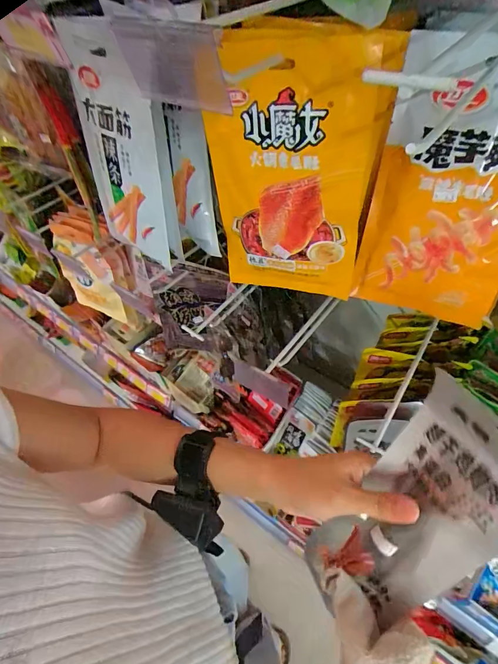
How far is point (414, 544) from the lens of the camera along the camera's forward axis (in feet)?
0.877

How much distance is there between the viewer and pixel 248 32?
0.296m

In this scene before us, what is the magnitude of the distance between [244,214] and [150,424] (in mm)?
251

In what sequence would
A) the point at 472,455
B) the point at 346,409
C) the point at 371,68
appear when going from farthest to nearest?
the point at 346,409
the point at 371,68
the point at 472,455

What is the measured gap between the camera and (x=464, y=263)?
379 millimetres

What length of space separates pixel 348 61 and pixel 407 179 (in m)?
0.126

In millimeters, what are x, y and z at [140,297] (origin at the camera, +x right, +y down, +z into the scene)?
(-238, -75, 811)

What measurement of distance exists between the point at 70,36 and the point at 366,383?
509 millimetres

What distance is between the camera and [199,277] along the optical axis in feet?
2.187

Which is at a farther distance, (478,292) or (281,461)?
(478,292)

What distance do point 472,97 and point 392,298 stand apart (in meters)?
0.200

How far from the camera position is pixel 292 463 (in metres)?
0.308

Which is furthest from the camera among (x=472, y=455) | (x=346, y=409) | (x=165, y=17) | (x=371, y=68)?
(x=346, y=409)

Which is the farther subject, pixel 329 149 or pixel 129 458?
pixel 129 458

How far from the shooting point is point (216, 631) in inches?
12.85

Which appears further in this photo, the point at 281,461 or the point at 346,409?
the point at 346,409

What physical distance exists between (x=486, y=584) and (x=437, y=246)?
1.985 feet

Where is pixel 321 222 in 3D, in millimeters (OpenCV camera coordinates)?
(77, -116, 392)

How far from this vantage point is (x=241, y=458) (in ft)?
1.086

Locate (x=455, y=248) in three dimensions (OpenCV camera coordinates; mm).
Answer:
(209, -85, 375)

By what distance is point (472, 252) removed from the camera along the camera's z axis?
0.372 metres

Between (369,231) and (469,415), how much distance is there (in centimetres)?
25.1

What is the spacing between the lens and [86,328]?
1.109 meters
